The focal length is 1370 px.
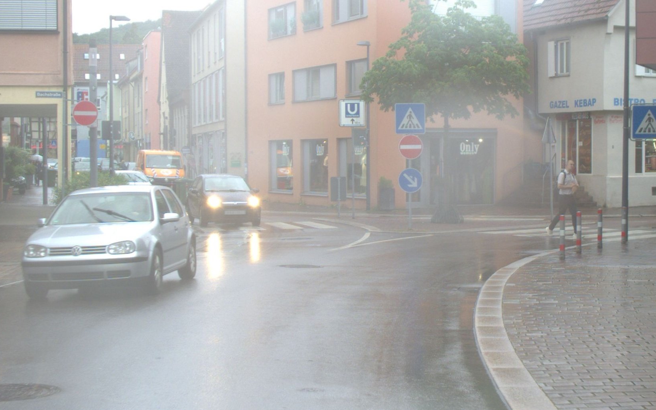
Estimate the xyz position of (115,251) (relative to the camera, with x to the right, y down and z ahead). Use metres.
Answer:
(-2.70, 0.59, 17.27)

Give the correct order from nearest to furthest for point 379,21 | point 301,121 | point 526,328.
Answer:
point 526,328 < point 379,21 < point 301,121

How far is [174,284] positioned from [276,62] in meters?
43.1

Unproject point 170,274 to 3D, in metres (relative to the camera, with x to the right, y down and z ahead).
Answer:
(-2.04, 0.89, 17.66)

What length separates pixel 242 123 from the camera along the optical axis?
6666 centimetres

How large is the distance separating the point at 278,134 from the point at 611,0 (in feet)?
56.4

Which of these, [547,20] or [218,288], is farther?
[547,20]

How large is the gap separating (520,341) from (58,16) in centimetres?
2404

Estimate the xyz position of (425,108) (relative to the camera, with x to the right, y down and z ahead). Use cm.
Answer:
(237, -233, 3319)

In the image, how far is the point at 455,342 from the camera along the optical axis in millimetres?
37397

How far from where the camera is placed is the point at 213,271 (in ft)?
71.5

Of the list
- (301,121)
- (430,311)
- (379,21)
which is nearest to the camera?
(430,311)

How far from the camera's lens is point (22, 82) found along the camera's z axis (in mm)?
34307

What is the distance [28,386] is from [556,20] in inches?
1728

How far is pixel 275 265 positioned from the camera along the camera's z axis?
22724mm

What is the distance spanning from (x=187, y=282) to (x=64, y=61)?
1654cm

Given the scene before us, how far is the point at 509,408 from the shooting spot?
9.36 metres

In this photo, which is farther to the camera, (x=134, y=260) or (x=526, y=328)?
(x=134, y=260)

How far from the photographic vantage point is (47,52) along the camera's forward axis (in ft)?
113

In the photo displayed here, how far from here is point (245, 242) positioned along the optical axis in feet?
123

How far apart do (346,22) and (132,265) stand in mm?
36674

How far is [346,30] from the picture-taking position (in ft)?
173

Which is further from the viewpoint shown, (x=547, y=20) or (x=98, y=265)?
(x=547, y=20)
